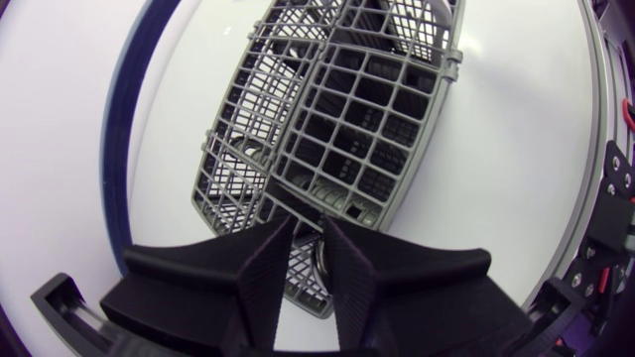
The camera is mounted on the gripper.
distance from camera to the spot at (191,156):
38.7 cm.
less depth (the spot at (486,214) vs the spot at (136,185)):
The spot at (486,214).
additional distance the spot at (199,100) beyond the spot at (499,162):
23.6 cm.
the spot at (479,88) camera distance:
17.1 cm.
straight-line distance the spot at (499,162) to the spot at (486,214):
5.2 cm.
